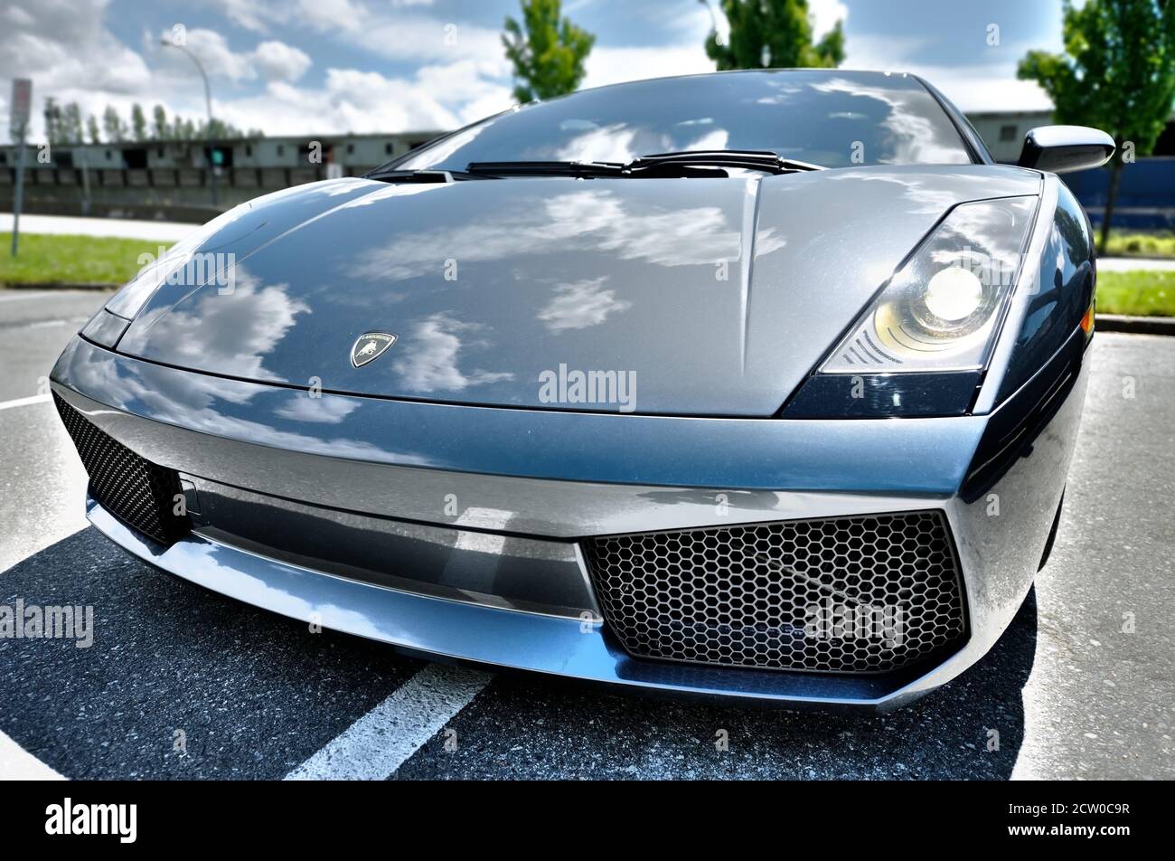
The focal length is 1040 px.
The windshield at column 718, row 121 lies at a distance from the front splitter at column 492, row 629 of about 5 feet.
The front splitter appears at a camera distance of 6 feet.
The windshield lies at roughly 9 feet from the camera.
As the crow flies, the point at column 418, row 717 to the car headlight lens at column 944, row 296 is 4 feet.
